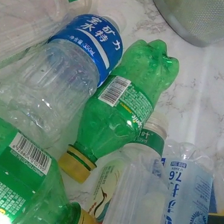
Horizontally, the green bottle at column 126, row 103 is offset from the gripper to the right.
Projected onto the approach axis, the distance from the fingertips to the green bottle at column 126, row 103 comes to 4.2in.
